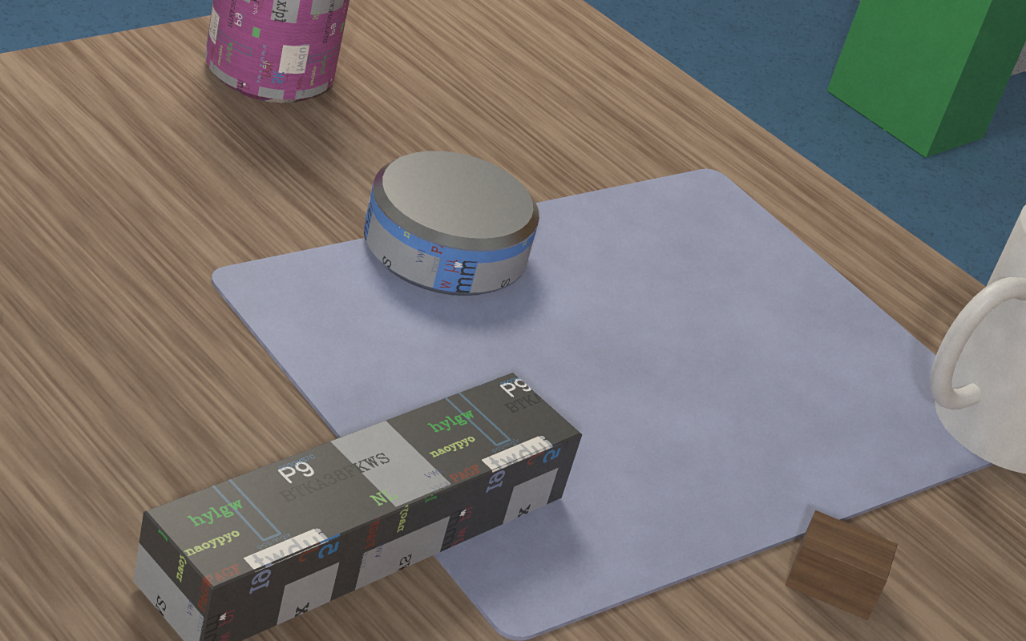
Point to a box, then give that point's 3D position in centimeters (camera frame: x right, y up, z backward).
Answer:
[351,510], at (-6.3, -7.4, -71.3)

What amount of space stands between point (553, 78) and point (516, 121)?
0.07 m

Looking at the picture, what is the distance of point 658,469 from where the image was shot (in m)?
0.84

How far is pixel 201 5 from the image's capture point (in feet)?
7.75

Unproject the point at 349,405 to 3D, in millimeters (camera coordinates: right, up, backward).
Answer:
(-73, -38, -824)

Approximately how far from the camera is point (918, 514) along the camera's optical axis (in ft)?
2.81

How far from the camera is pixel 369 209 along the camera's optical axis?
3.010 feet

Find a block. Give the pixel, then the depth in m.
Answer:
(842,565), 0.781 m

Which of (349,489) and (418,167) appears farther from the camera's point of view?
(418,167)

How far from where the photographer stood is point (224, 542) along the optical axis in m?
0.68

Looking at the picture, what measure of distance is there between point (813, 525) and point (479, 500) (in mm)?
149

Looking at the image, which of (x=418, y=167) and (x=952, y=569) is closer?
(x=952, y=569)

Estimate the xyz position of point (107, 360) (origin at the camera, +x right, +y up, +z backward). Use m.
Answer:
(-0.179, -0.018, -0.814)

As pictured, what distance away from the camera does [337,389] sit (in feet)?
2.73

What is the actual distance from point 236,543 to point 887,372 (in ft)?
1.29

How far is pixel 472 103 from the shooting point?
107.0 cm

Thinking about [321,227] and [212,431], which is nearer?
[212,431]

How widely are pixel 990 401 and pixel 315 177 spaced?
1.190ft

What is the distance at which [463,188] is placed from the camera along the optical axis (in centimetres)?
92.3
